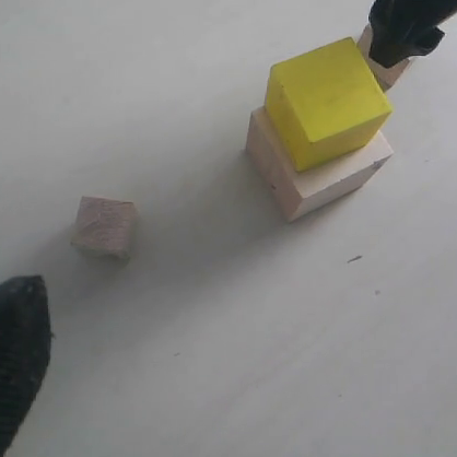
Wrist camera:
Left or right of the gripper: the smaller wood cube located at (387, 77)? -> Right, that's it.
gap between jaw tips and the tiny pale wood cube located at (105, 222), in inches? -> About 12.2 inches from the tiny pale wood cube located at (105, 222).
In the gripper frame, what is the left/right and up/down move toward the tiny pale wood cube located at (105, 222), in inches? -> To line the gripper up with the tiny pale wood cube located at (105, 222) in its own frame, it should move 4.7 inches to the left and 4.1 inches down.
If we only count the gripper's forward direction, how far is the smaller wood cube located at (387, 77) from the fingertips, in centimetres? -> 40.1 centimetres from the fingertips.
